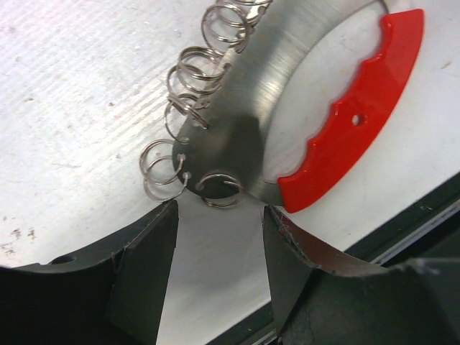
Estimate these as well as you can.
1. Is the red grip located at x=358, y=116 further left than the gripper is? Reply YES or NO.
NO
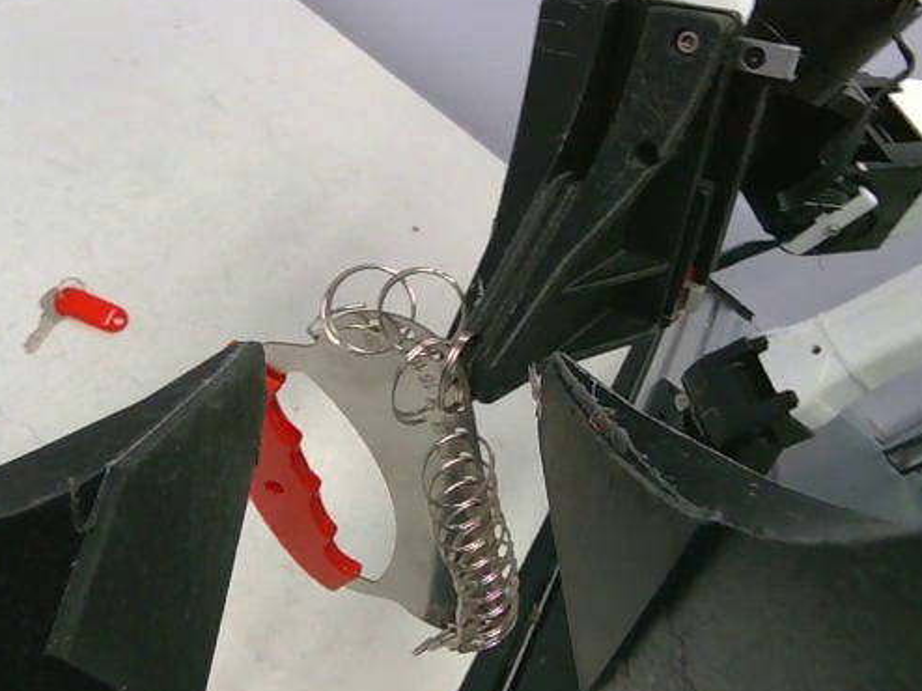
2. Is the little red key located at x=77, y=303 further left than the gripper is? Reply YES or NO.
YES
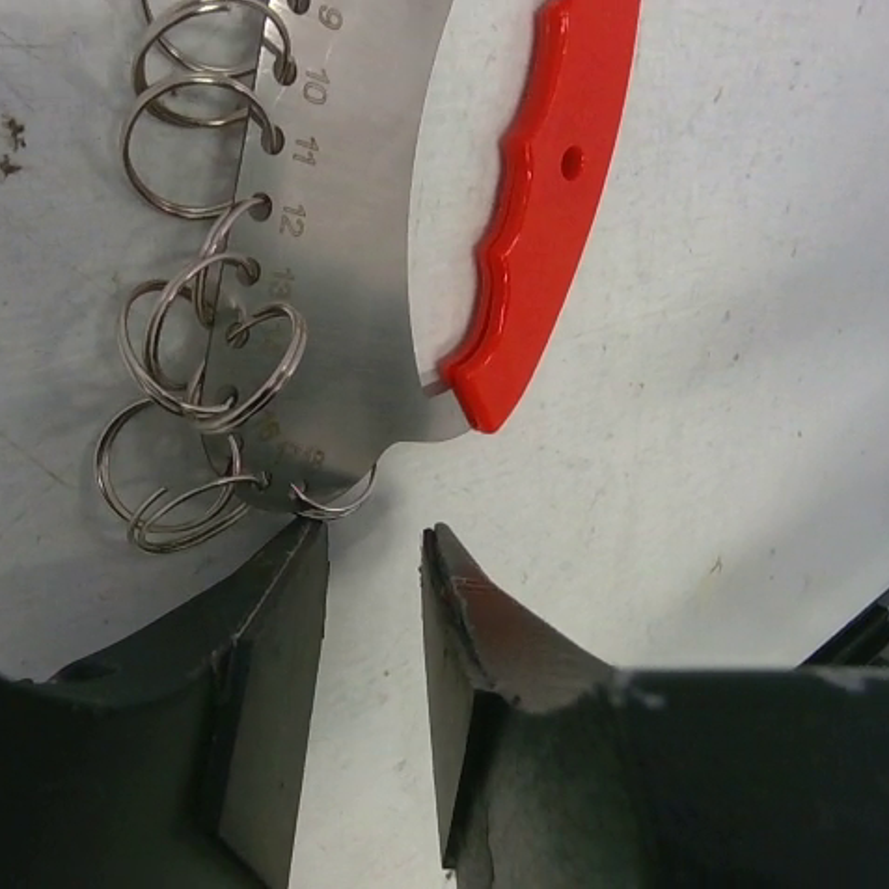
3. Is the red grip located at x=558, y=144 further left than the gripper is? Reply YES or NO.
NO
